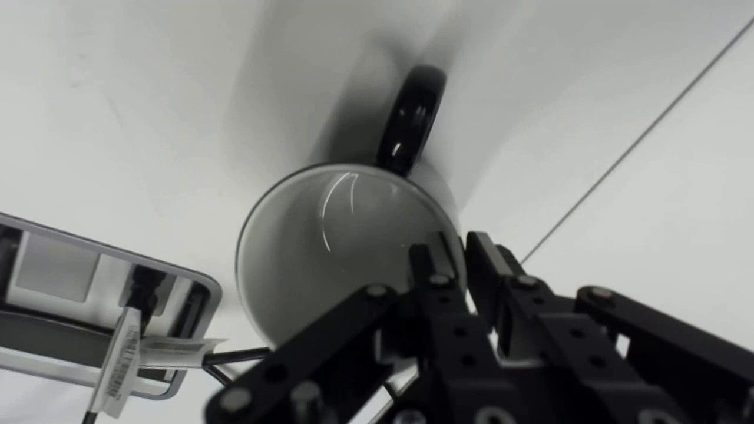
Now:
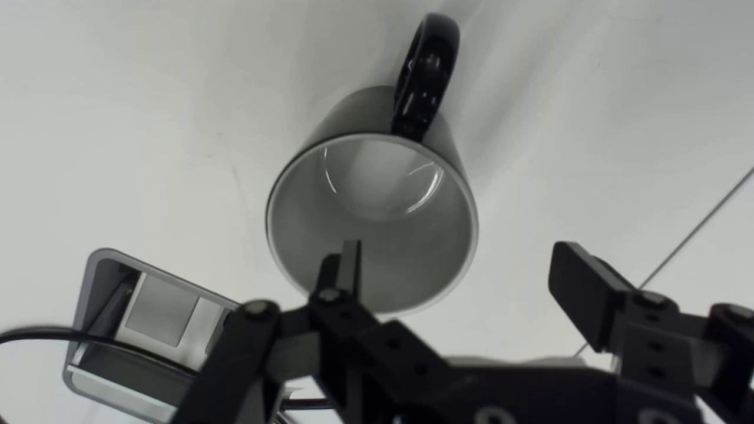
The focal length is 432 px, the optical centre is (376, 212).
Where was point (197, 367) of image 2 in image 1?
[111, 324]
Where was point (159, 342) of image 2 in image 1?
[62, 299]
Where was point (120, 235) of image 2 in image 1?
out of view
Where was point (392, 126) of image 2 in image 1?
moved
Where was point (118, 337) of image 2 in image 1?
[9, 299]
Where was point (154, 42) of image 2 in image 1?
out of view
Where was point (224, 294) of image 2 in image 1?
[130, 249]
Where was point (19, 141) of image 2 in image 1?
out of view
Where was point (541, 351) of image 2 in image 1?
hidden
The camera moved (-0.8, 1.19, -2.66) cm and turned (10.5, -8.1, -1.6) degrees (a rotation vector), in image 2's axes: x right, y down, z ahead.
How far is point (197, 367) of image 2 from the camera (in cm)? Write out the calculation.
Match in image 1: (111, 324)
Lens distortion: small
Without the rotation = (111, 324) rotated by (-10.5, 8.1, 1.6) degrees = (172, 395)
Shift in y = 395 − 367 = 28 px
Pixels from centre = 395 − 212 = 183 px
Depth = (focal length × move down − pixels from centre × move ahead) ÷ shift = (432 × 1.19 − 183 × (-2.66)) ÷ 28 = (514.08 − (-486.78)) ÷ 28 = 1000.86 ÷ 28 = 35.7 cm
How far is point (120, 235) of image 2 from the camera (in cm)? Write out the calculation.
Match in image 1: out of view, so can't triangulate
Depth by eye ≈ 30.3 cm
